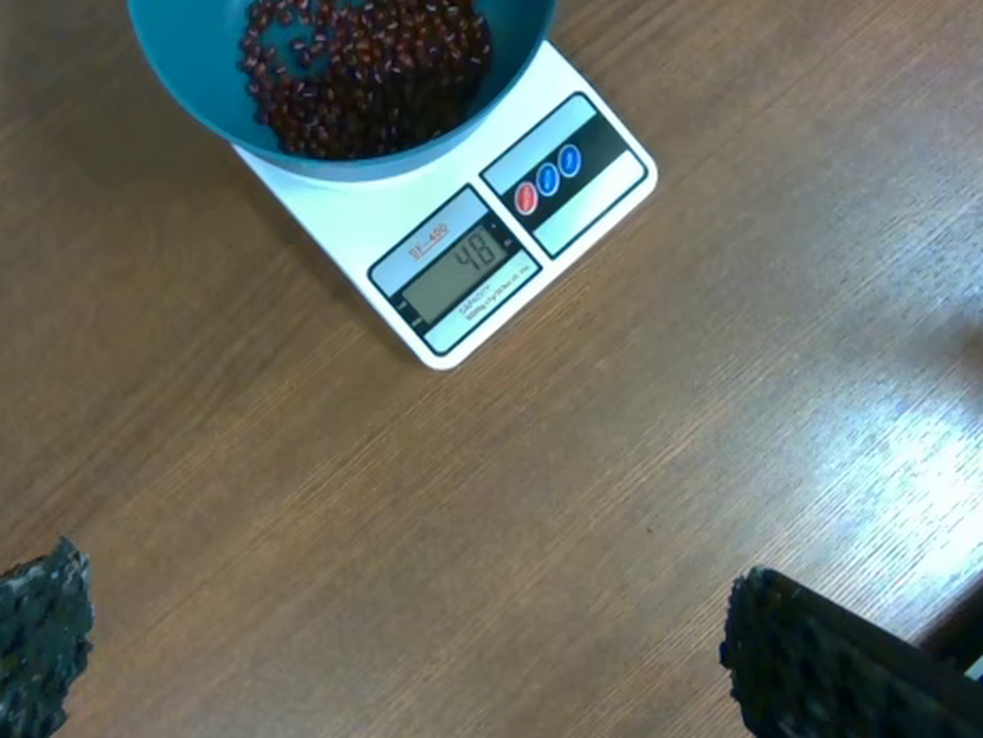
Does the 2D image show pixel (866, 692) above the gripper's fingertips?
No.
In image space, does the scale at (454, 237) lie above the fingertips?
Yes.
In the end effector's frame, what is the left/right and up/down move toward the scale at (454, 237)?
1.6 centimetres right and 2.4 centimetres down.
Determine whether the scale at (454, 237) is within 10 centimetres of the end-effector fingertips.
No.
